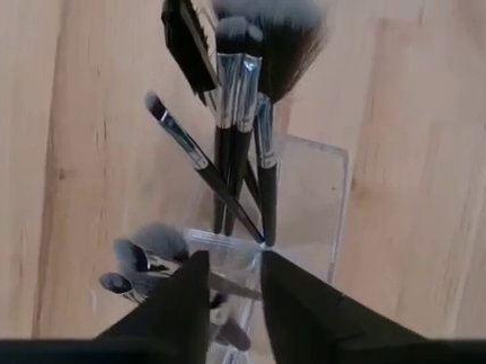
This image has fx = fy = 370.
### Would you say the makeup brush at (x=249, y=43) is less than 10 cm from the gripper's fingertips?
Yes

